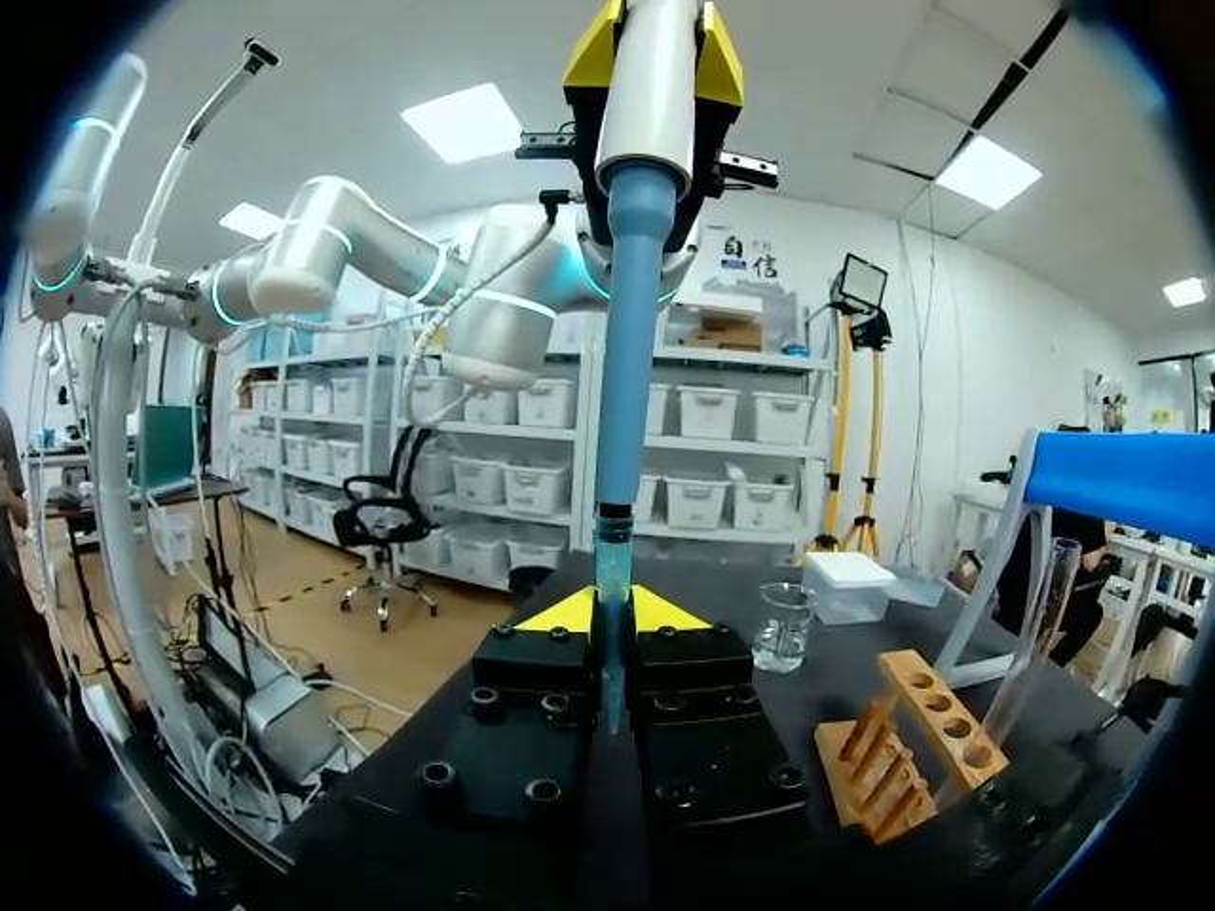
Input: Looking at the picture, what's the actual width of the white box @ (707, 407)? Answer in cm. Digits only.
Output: 24.7
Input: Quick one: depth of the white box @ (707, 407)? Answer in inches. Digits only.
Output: 70.7
